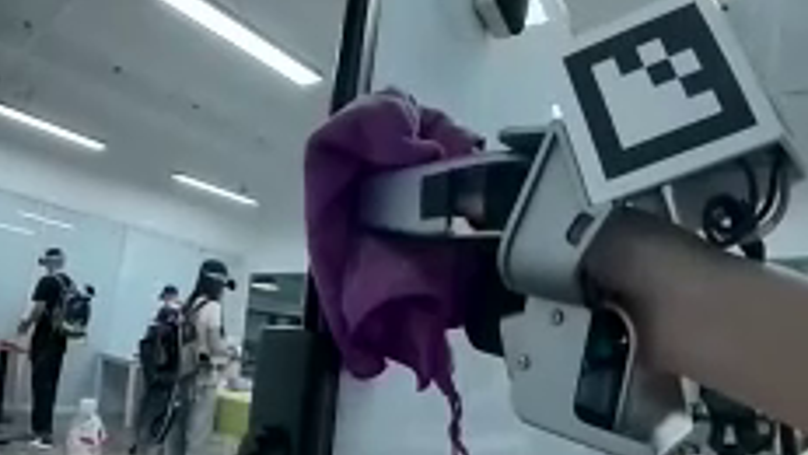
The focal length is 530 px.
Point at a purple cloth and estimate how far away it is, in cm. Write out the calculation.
Pixel: (393, 299)
Edge pixels: (316, 280), (480, 280)
Apparent span = 480 - 316 = 164 px
Actual span ≈ 7.9 cm
Depth = focal length × actual span / apparent span = 530 × 7.9 / 164 = 25.5 cm
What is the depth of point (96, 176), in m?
5.062
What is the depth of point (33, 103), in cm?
452.9
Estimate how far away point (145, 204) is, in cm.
538.2
